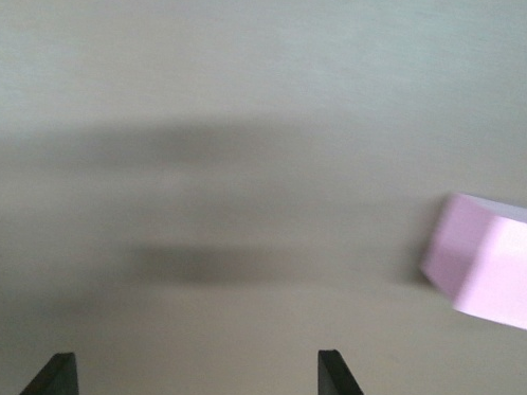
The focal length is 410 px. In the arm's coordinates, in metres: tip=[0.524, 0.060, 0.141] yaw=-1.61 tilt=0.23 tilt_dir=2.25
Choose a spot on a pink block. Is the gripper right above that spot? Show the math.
Pink block: pixel (504, 274)
Spot straight below the gripper: (242, 236)
Offset right in the image ≈ 0.154 m
Offset up in the image ≈ 0.003 m
Image right, in the arm's axes = (cos(yaw), sin(yaw)) = (cos(-1.61), sin(-1.61)) = (-0.039, -0.999)
Image up, in the arm's axes = (-sin(yaw), cos(yaw)) = (0.999, -0.039)
Move = offset right · image right + offset up · image up = 0.154 · (-0.039, -0.999) + 0.003 · (0.999, -0.039) = (-0.003, -0.154) m
Goal = tip + move = (0.524, 0.060) + (-0.003, -0.154) = (0.521, -0.094) m
Length of the move = √((-0.003)² + (-0.154)²) = 0.154 m
Lined up (within 0.02 m)? 0.154 ≥ 0.02, so no
